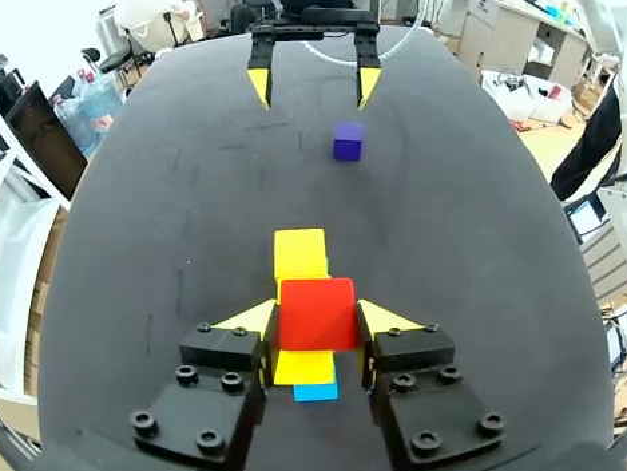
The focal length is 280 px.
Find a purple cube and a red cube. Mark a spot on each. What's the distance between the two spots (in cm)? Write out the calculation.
Purple cube: pixel (346, 131), depth ≈ 31.0 cm
Red cube: pixel (317, 308), depth ≈ 10.8 cm
Gap in the image plane ≈ 12.3 cm
Depth gap = 31.0 - 10.8 = 20.2 cm
Straight-line distance = sqrt(gap in the image plane^2 + depth gap^2) = sqrt(12.3^2 + 20.2^2) = 23.7 cm
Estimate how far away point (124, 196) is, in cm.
30.6
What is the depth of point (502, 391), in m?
0.167
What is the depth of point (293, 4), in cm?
24.3
